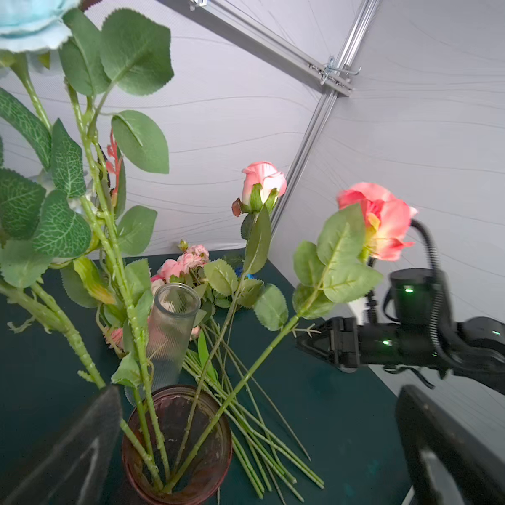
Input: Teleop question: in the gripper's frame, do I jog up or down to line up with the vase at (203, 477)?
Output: Down
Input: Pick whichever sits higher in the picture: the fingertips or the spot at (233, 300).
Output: The spot at (233, 300)
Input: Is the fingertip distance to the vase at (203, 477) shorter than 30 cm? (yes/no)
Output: Yes
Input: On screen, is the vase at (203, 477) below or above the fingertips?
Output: Below
